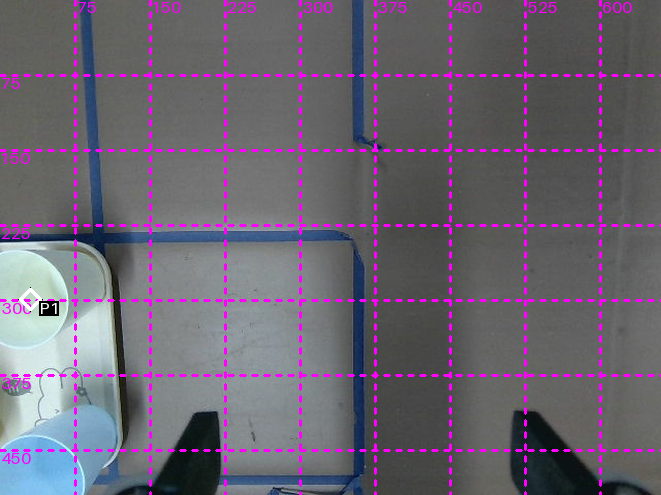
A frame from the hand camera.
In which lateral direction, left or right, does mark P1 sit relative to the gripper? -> left
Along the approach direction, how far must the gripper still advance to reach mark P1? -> roughly 26.2 cm
